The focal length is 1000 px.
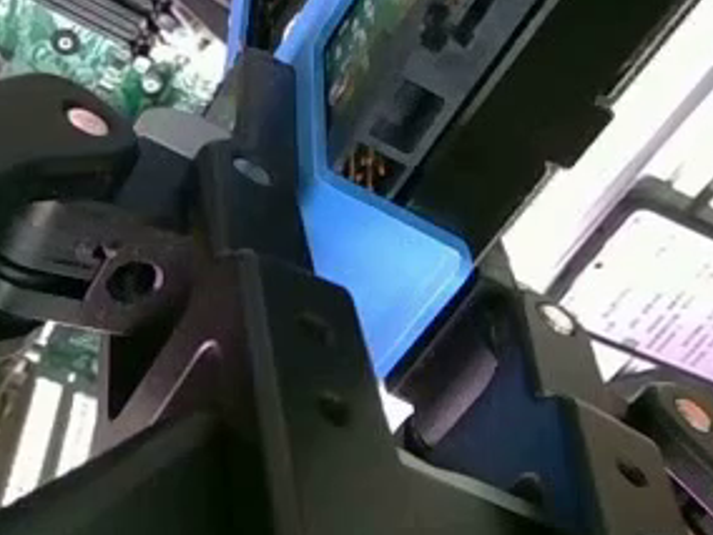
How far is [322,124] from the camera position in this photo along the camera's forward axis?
0.451ft

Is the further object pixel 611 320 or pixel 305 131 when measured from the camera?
pixel 611 320

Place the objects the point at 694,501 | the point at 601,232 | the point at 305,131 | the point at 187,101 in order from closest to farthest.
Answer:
1. the point at 694,501
2. the point at 305,131
3. the point at 187,101
4. the point at 601,232

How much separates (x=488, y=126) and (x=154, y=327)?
49mm

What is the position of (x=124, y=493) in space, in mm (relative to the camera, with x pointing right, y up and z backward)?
(-17, -17, -74)

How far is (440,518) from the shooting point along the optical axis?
0.292ft

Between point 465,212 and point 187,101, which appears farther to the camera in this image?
point 187,101

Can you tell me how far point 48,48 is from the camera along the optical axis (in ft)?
1.31

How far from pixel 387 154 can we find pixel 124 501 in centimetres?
7.0

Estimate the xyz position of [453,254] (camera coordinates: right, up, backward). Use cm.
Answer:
(1.2, 0.2, -13.0)

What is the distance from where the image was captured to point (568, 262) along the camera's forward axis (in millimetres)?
496

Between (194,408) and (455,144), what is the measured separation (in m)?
0.06

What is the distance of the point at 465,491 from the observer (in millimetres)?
94

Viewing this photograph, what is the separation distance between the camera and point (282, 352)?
0.279 feet

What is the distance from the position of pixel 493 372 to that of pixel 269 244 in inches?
1.34

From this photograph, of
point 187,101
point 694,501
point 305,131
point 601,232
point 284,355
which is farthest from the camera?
point 601,232

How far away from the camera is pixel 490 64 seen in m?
0.12

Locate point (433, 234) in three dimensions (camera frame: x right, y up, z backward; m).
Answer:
(0.010, 0.004, -0.130)

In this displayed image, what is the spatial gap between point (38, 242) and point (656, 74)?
1.272 ft

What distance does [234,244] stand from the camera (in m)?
0.10

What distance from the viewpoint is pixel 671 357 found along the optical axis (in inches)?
20.77

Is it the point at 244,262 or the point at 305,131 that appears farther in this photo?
the point at 305,131
